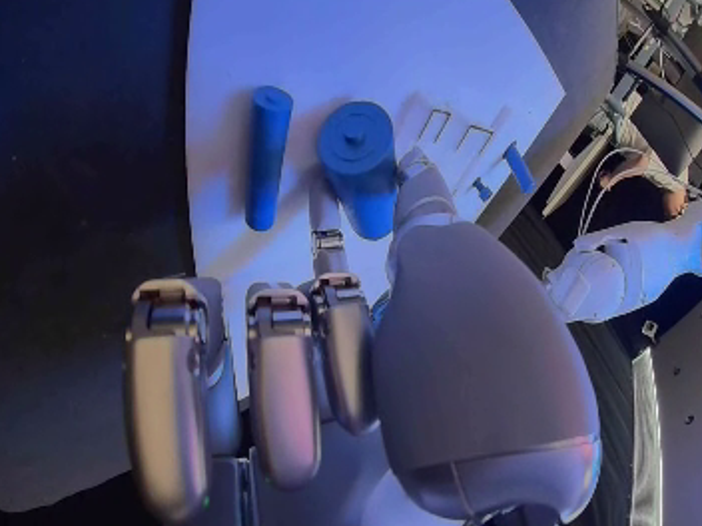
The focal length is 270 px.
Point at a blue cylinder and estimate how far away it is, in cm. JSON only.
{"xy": [272, 108], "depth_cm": 7.6}
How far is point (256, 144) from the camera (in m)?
0.08
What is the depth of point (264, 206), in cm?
10.1
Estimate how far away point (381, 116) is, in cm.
10.9
